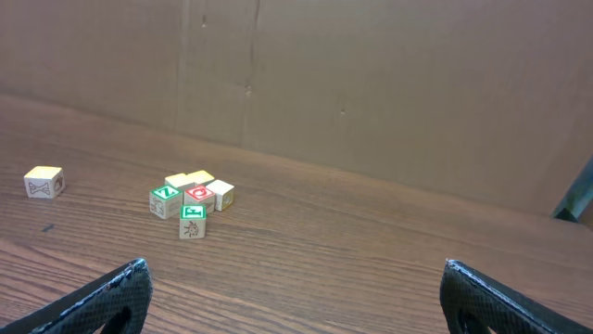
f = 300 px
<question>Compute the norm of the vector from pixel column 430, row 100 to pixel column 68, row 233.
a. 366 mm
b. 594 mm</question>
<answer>b.</answer>
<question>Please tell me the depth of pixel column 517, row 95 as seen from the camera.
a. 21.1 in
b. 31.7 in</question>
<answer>a.</answer>
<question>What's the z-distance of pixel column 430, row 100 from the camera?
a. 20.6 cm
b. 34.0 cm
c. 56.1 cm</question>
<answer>c.</answer>
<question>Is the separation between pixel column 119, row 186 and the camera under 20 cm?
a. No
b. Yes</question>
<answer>a.</answer>
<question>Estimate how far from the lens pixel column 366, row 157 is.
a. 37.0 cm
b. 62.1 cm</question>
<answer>b.</answer>
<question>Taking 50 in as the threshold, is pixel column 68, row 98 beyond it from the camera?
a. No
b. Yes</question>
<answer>a.</answer>
